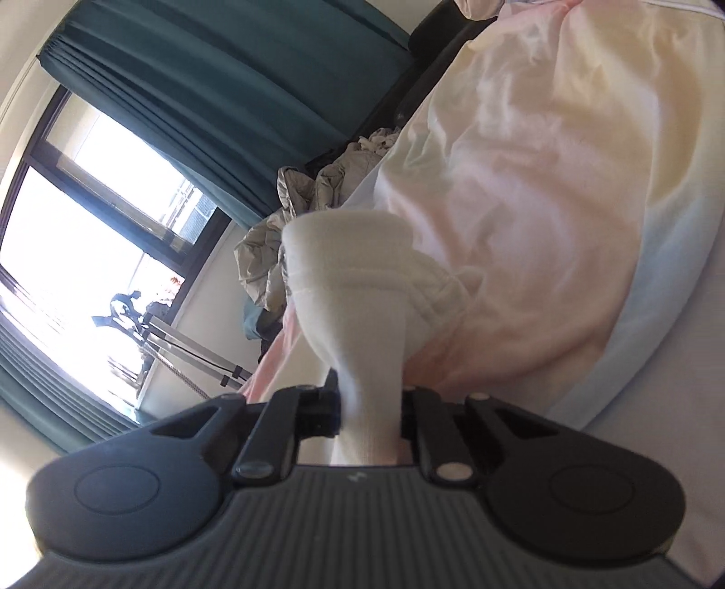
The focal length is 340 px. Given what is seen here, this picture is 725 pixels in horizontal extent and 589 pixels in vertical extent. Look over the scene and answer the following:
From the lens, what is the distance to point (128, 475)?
4.6cm

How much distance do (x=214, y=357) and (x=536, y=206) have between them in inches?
47.07

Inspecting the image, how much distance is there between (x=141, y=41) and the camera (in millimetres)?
1001

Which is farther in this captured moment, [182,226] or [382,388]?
[182,226]

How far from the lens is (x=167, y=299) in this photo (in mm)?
1528

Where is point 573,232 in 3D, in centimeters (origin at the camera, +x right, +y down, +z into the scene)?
(12.3, -3.3, 15.9)

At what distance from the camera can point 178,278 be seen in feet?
4.997

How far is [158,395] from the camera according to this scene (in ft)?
4.882

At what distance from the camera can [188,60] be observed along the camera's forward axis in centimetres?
110.5

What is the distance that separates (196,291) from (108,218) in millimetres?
628

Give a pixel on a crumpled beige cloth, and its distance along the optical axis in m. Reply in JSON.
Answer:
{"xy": [261, 258], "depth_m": 1.158}

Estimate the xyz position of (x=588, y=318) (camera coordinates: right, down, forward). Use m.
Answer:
(0.110, 0.013, 0.132)

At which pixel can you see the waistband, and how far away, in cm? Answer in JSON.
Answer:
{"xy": [385, 276], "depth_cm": 10.0}

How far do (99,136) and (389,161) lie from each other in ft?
5.679

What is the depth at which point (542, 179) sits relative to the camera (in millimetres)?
194

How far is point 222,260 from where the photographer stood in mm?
1448

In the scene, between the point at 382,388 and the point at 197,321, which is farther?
the point at 197,321

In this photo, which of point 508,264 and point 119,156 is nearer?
point 508,264

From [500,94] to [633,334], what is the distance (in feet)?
0.945

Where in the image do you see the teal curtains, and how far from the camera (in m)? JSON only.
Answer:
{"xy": [204, 81], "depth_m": 1.152}

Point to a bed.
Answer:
(656,317)
